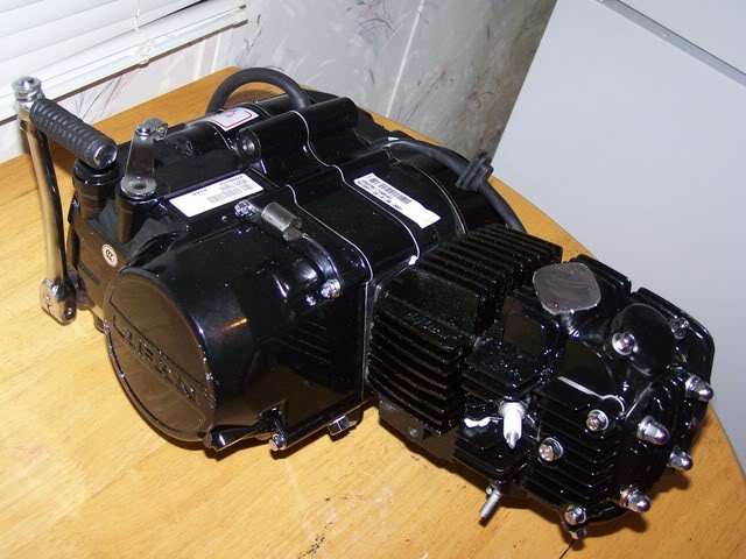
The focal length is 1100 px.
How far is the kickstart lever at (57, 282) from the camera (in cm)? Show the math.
Edge pixels: (37, 78), (69, 322)
True size: about 17.0 cm
Apparent size = sqrt((69 - 37)^2 + (322 - 78)^2) = 246 px
Distance from the camera = focal length * true size / apparent size = 1100 * 17.0 / 246 = 76.0 cm
